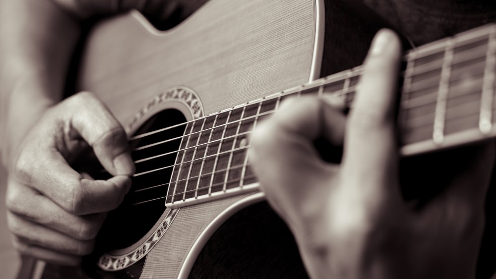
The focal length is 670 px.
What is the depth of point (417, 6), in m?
0.411
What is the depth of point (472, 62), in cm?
28.7
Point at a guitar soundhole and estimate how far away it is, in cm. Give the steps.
Pixel: (146, 184)
Edge pixels: (119, 248), (174, 109)
Size in the image = √((174 - 119)² + (248 - 109)²) = 149 px
True size ≈ 9.8 cm
Distance = focal length · true size / size in the image = 670 · 9.8 / 149 = 44.1 cm
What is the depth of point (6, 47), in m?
0.575
